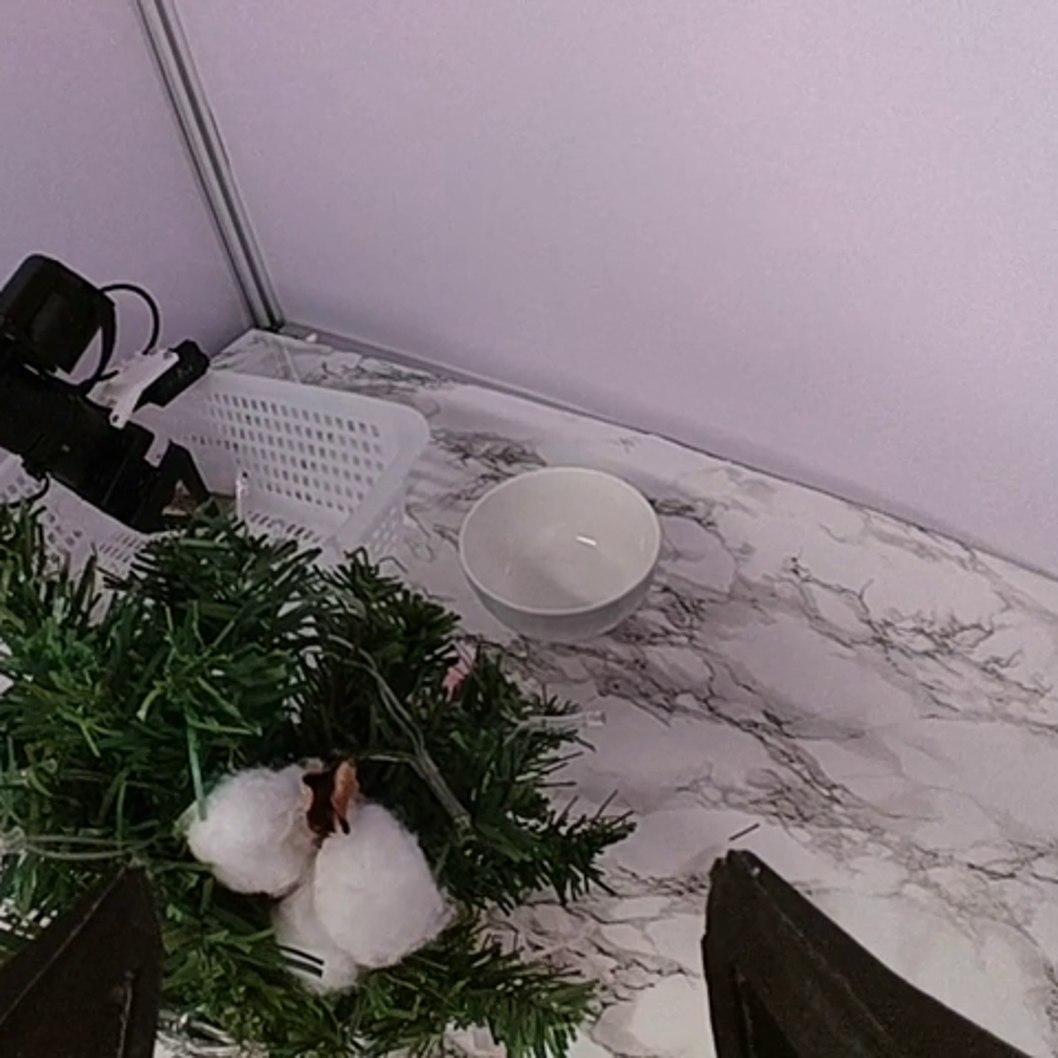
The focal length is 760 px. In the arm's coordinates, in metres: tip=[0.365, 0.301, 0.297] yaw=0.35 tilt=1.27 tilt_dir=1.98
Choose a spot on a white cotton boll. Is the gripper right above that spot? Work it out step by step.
White cotton boll: at (380, 898)
Spot straight below the gripper: (520, 1033)
Gap right in the picture ≈ -0.019 m
Gap up in the picture ≈ 0.016 m
Picture right, in the arm's axes = (cos(yaw), sin(yaw)) = (cos(0.35), sin(0.35)) = (0.939, 0.343)
Picture up, in the arm's axes = (-sin(yaw), cos(yaw)) = (-0.343, 0.939)
Move = gap right · picture right + gap up · picture up = -0.019 · (0.939, 0.343) + 0.016 · (-0.343, 0.939) = (-0.023, 0.009) m
Target = tip + move = (0.365, 0.301) + (-0.023, 0.009) = (0.342, 0.310) m
Length of the move = √((-0.023)² + 0.009²) = 0.025 m
Lined up (within 0.02 m)? 0.025 ≥ 0.02, so no
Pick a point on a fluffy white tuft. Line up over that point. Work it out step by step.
Fluffy white tuft: at (300, 931)
Spot straight below the gripper: (520, 1033)
Gap right in the picture ≈ -0.038 m
Gap up in the picture ≈ 0.013 m
Picture right, in the arm's axes = (cos(yaw), sin(yaw)) = (cos(0.35), sin(0.35)) = (0.939, 0.343)
Picture up, in the arm's axes = (-sin(yaw), cos(yaw)) = (-0.343, 0.939)
Move = gap right · picture right + gap up · picture up = -0.038 · (0.939, 0.343) + 0.013 · (-0.343, 0.939) = (-0.040, -0.001) m
Target = tip + move = (0.365, 0.301) + (-0.040, -0.001) = (0.325, 0.300) m
Length of the move = √((-0.040)² + (-0.001)²) = 0.040 m
Lined up already (within 0.02 m)? 0.040 ≥ 0.02, so no
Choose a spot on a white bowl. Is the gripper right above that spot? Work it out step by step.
White bowl: at (560, 541)
Spot straight below the gripper: (520, 1033)
Gap right in the picture ≈ 0.041 m
Gap up in the picture ≈ 0.309 m
Picture right, in the arm's axes = (cos(yaw), sin(yaw)) = (cos(0.35), sin(0.35)) = (0.939, 0.343)
Picture up, in the arm's axes = (-sin(yaw), cos(yaw)) = (-0.343, 0.939)
Move = gap right · picture right + gap up · picture up = 0.041 · (0.939, 0.343) + 0.309 · (-0.343, 0.939) = (-0.067, 0.304) m
Target = tip + move = (0.365, 0.301) + (-0.067, 0.304) = (0.298, 0.605) m
Length of the move = √((-0.067)² + 0.304²) = 0.311 m
Lined up (within 0.02 m)? 0.311 ≥ 0.02, so no
